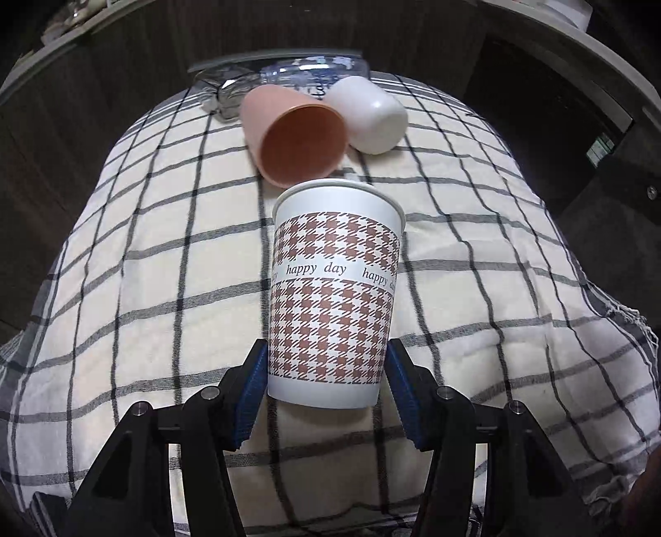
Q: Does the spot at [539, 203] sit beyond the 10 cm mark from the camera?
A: Yes
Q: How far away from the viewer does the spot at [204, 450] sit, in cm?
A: 4.9 cm
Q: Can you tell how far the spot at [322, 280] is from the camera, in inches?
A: 3.8 in
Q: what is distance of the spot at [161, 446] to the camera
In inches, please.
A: 2.2 in
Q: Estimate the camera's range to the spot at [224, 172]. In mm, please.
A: 206 mm
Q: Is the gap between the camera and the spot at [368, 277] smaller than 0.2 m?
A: Yes
